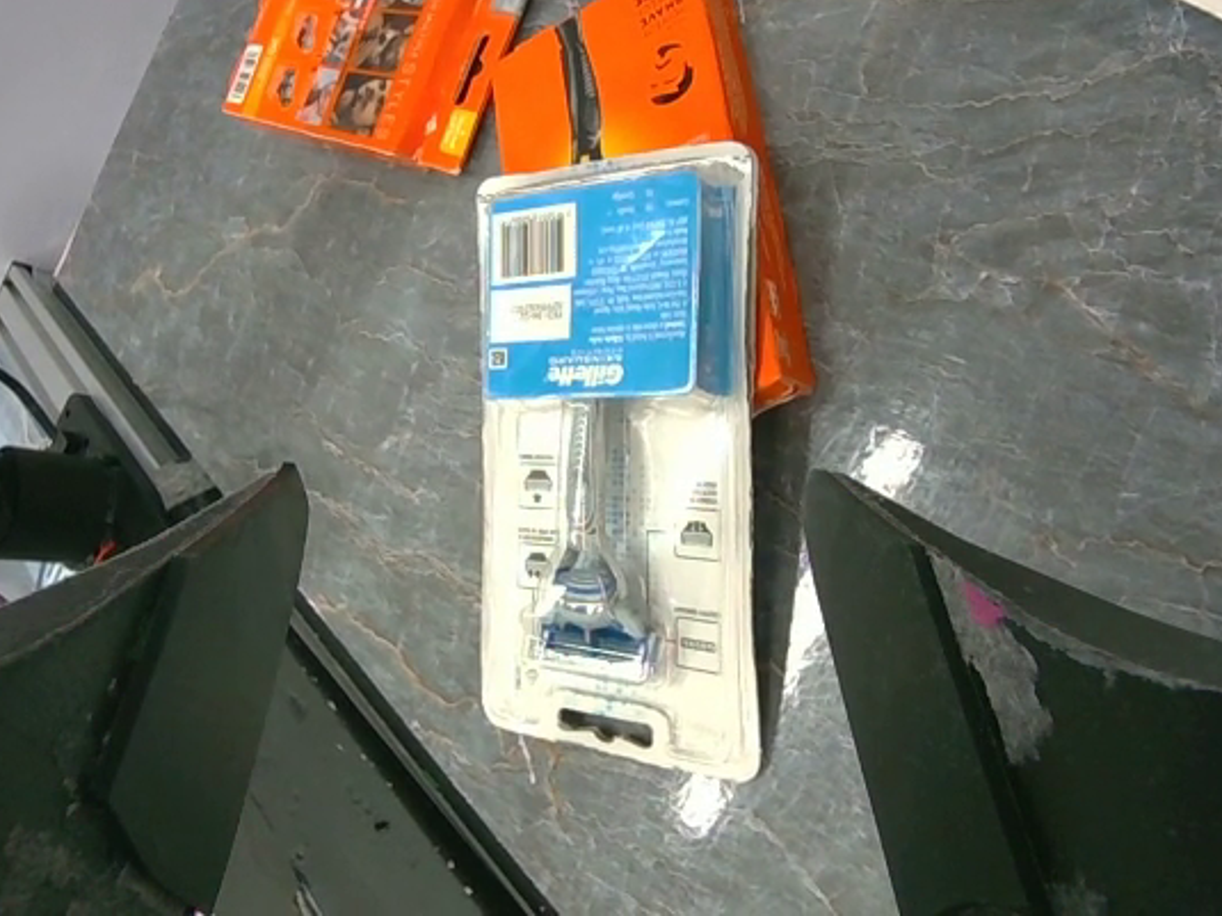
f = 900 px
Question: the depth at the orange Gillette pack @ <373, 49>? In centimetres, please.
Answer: ~43.7 cm

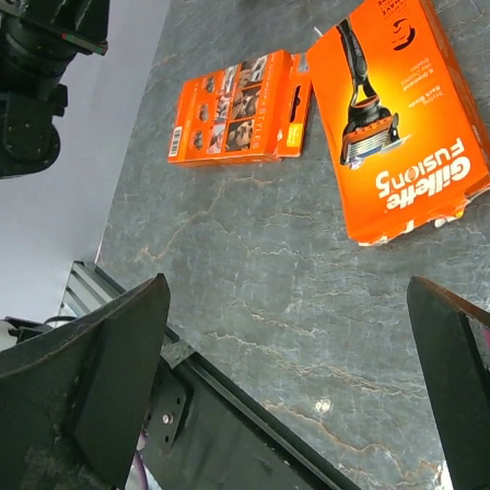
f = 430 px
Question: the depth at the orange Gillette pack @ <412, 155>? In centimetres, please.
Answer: ~27.2 cm

